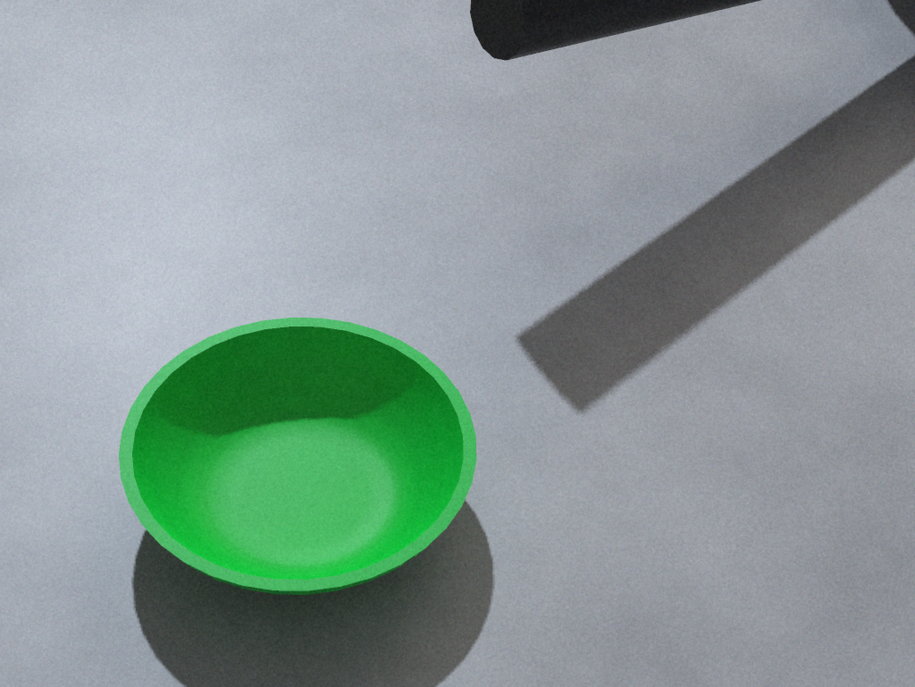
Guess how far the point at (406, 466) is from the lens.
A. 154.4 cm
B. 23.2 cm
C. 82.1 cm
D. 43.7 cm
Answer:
D.
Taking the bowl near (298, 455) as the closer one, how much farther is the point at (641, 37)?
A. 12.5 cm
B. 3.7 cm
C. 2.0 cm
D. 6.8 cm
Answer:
A.
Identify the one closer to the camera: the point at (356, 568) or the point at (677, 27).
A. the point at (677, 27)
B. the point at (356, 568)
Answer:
B.
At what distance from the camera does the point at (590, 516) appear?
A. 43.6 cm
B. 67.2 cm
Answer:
A.
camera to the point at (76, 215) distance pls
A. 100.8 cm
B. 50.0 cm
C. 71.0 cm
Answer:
B.
